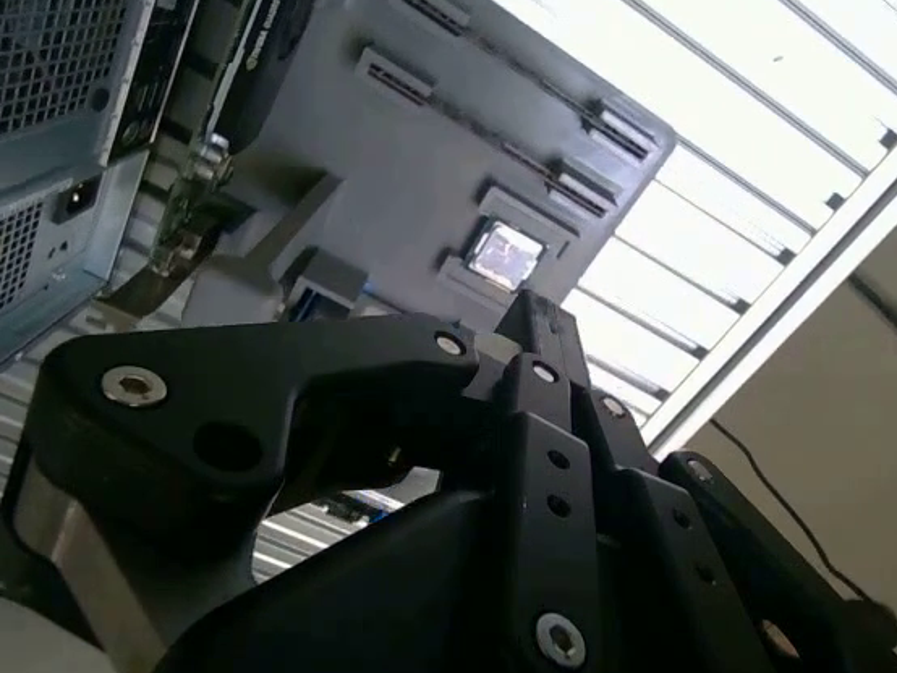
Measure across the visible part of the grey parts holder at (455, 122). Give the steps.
True size ≈ 15.8 cm
Edge pixels: (355, 266), (524, 26)
Size in pixels = √((524 − 355)² + (266 − 26)²) = 294 px
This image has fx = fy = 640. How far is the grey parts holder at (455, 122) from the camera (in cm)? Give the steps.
Depth = focal length × true size / size in pixels = 640 × 15.8 / 294 = 34.4 cm
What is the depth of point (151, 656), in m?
0.061
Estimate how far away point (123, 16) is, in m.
0.250
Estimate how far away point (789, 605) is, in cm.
9.3
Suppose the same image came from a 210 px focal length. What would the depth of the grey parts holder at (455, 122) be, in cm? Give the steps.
Depth = focal length × true size / size in pixels = 210 × 15.8 / 294 = 11.3 cm
